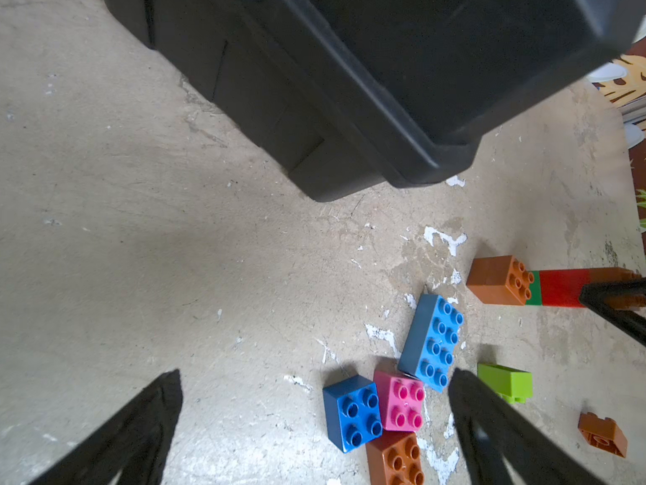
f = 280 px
Question: If the gripper was sweeping rightward in the camera view to line up with the pink brick at pixel (401, 393) and stopped now, which describes its error, stopped short or overshot?
Answer: stopped short

Question: Is the orange brick at pixel (499, 279) the wrong answer to 'which is more to the right in this image, the orange brick at pixel (499, 279) or the blue brick at pixel (351, 396)?'
Answer: no

Question: When the wrist drifts left in the image from above the orange brick at pixel (499, 279), is it going toward or away from the pink brick at pixel (401, 393)?
Answer: toward

